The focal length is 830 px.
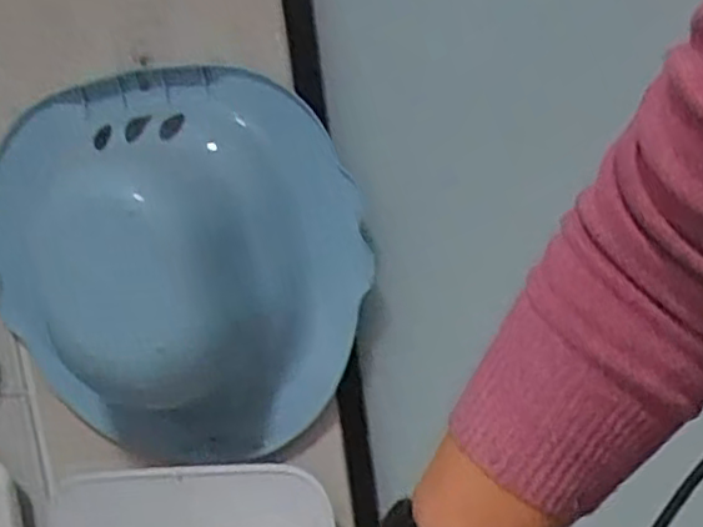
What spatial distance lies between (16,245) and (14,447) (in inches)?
9.25

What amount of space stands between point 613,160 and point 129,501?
0.66 metres

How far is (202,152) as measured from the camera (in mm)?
766

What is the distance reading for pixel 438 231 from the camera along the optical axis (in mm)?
825

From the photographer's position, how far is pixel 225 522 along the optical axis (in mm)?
809

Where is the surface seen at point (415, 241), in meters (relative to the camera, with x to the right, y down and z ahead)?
(0.063, -0.022, 0.823)

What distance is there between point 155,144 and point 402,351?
0.34 meters

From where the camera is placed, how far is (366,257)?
31.73 inches

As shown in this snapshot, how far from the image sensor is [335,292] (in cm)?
82.5

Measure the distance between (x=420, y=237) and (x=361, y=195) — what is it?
0.10 meters

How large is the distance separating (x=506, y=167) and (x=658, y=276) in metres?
0.50

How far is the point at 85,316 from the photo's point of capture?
83.7cm

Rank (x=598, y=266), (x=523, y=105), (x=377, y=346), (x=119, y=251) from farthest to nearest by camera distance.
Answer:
(x=377, y=346) > (x=119, y=251) > (x=523, y=105) > (x=598, y=266)

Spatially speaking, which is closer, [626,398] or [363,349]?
[626,398]

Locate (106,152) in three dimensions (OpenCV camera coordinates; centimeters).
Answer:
(-22.0, -10.0, 76.7)

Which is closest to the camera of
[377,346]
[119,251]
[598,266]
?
[598,266]

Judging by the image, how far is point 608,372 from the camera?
0.31 m

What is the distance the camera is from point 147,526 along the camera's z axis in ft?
2.71

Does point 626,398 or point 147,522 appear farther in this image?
point 147,522

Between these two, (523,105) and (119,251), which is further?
(119,251)

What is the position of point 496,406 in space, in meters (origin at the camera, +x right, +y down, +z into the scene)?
(0.057, 0.056, 0.325)

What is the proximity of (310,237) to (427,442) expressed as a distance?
32.9cm

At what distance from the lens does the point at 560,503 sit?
32.2cm
